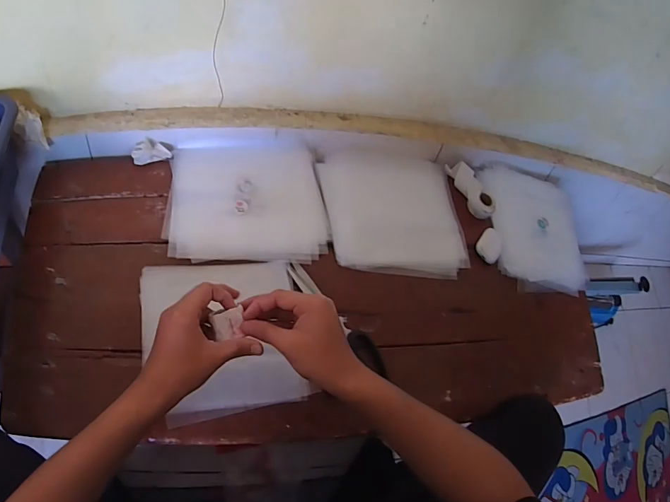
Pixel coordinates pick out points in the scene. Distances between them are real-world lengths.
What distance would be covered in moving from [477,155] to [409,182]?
17.1 cm

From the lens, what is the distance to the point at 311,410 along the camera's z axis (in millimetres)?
527

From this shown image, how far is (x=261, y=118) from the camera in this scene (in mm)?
663

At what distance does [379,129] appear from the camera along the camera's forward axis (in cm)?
72.9

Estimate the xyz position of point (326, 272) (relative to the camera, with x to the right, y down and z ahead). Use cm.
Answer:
(-1.2, 3.0, 61.1)

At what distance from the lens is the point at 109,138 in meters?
0.597

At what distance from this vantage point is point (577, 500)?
2.858 ft

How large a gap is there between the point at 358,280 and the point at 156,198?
319mm

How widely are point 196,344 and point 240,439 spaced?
0.580ft

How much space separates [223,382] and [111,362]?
149 mm

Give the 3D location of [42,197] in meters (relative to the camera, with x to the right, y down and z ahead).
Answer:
(-0.440, -0.095, 0.555)

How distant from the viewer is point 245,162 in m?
0.660

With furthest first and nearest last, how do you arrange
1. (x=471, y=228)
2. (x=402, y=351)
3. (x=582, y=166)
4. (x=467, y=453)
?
(x=582, y=166) > (x=471, y=228) > (x=402, y=351) > (x=467, y=453)

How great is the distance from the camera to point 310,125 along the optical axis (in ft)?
2.243

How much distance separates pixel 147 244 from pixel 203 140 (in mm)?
192

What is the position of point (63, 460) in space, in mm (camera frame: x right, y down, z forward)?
(-221, 178, 281)

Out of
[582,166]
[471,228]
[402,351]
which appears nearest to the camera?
[402,351]

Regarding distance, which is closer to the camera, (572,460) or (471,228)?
(471,228)

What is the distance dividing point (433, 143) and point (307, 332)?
19.59 inches

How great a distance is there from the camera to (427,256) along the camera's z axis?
26.06 inches

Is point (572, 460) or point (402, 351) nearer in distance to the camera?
point (402, 351)

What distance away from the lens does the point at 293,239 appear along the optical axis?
61.4cm
